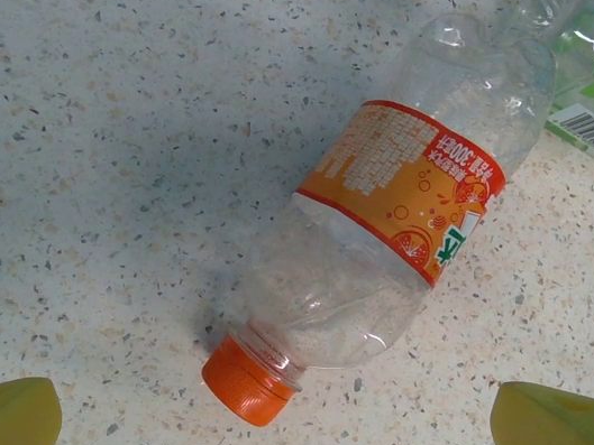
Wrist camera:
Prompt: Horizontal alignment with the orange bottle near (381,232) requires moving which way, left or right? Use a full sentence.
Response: Relative to the end effector, the orange bottle near (381,232) falls on the right.

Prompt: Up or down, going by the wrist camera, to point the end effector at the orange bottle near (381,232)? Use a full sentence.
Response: In this camera frame, the fingers aim at the orange bottle near (381,232) once they move up.

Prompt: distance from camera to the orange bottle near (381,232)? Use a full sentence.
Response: From the viewpoint of this photo, the orange bottle near (381,232) is 5.1 in away.

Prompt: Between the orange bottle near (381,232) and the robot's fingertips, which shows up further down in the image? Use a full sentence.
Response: In the image, the robot's fingertips appear further down.

